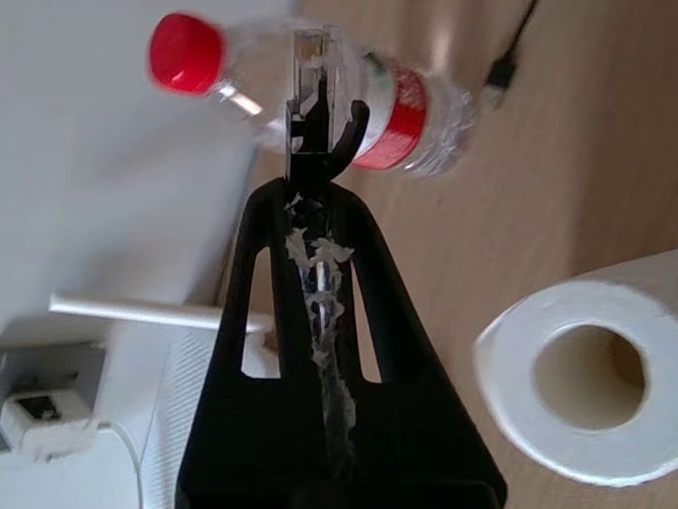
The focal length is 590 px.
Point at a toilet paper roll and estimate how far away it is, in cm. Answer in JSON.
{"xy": [609, 425], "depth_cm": 22.8}
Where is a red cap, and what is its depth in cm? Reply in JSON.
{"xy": [186, 45], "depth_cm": 23.9}
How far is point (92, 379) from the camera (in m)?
0.509
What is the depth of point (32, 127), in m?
0.413
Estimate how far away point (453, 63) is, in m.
0.388
